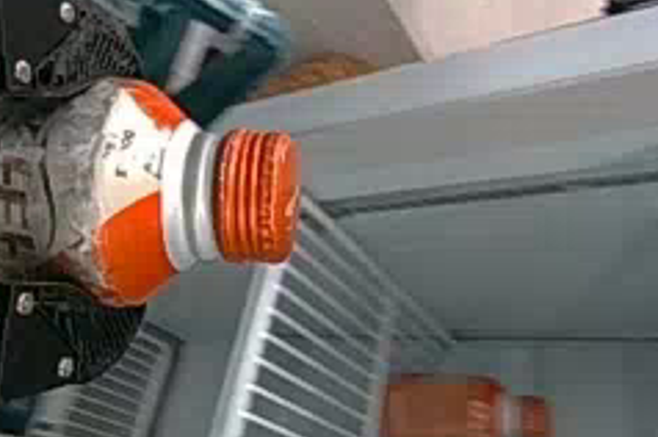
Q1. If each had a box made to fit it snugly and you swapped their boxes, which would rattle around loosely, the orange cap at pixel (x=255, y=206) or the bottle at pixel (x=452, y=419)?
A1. The orange cap

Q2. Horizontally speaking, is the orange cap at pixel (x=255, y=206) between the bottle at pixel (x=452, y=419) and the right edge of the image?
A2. No

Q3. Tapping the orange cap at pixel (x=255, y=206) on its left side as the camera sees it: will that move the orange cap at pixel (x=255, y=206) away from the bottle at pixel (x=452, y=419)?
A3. No

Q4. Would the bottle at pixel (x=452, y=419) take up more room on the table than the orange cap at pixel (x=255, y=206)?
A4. Yes

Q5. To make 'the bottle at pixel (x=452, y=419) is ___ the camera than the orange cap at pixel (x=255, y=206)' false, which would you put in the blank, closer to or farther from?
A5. Closer to

